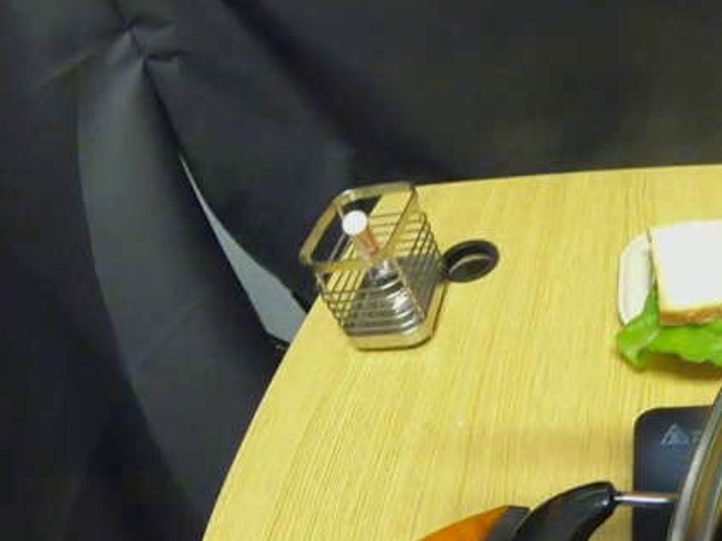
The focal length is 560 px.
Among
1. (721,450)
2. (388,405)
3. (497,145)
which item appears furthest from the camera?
(497,145)

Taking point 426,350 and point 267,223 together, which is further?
point 267,223

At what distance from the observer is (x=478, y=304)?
0.49m

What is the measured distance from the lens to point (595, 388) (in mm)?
363

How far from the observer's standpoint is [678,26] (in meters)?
0.41

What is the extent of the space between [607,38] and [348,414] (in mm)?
460

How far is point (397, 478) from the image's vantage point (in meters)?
0.39

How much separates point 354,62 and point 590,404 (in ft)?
1.62

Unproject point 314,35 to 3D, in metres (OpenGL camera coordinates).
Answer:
(-0.081, 0.302, -0.601)

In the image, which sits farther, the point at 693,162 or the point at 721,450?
the point at 693,162

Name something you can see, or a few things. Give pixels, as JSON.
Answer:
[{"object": "sandwich", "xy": [714, 279]}]

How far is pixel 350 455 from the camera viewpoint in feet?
1.38

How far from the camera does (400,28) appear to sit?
1.812 ft

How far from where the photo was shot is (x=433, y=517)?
13.57 inches

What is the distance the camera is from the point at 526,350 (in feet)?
1.39

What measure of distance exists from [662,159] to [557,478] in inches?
16.98

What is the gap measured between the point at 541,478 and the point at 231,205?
64.5cm

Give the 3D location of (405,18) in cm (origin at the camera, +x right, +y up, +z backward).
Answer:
(2.2, 30.1, -53.9)
